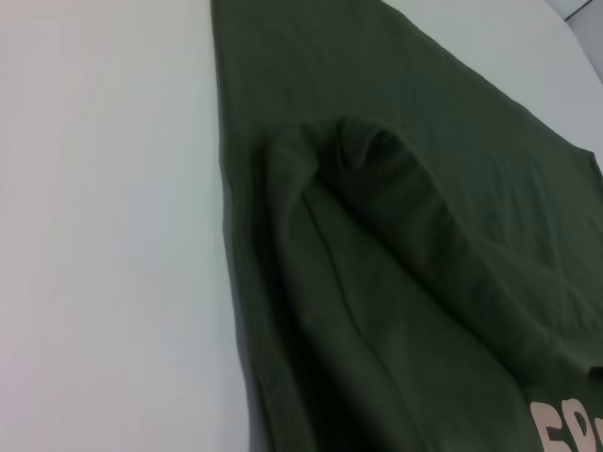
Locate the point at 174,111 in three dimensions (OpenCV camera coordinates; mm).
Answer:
(-50, -50, 242)

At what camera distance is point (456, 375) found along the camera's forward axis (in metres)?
0.27

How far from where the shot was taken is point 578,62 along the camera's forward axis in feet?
3.02

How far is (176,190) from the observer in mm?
221

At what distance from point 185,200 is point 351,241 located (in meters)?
0.09

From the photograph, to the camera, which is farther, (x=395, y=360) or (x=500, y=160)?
(x=500, y=160)

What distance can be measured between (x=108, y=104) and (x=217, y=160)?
49 mm

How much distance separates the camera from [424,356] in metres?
0.26

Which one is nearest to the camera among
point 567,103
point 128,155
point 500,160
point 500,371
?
point 128,155

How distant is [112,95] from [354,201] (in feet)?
0.42

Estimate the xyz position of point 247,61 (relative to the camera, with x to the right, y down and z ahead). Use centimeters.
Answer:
(-2.5, -8.7, 29.7)

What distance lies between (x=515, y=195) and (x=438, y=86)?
104mm

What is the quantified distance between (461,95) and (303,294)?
0.31 meters

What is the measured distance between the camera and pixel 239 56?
0.967ft

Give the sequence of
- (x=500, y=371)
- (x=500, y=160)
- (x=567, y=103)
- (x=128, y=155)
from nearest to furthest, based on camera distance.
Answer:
(x=128, y=155)
(x=500, y=371)
(x=500, y=160)
(x=567, y=103)

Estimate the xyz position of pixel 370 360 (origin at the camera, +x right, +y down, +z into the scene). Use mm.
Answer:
(31, 53, 233)

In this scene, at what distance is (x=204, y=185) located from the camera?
0.762 feet

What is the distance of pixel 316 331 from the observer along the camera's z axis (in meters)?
0.22

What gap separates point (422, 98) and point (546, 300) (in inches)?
6.52

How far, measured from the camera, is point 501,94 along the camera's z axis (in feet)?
1.79

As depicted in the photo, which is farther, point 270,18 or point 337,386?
point 270,18

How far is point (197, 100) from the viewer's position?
0.26 metres

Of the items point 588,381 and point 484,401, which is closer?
point 484,401
